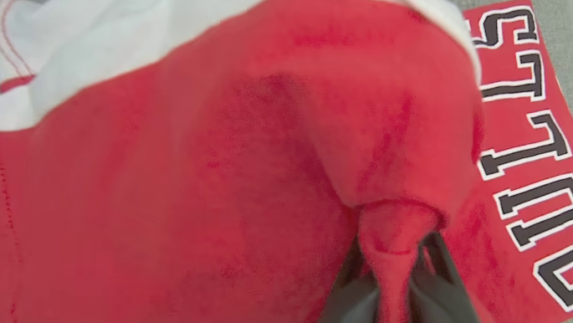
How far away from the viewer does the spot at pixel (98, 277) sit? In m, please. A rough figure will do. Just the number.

0.16

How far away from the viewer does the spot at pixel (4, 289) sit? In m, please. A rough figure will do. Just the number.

0.18

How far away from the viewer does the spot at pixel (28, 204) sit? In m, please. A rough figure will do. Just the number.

0.18

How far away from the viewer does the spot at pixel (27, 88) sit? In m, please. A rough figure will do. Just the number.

0.18

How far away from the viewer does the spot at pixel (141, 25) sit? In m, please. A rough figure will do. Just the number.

0.17

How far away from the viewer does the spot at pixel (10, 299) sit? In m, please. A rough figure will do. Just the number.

0.17

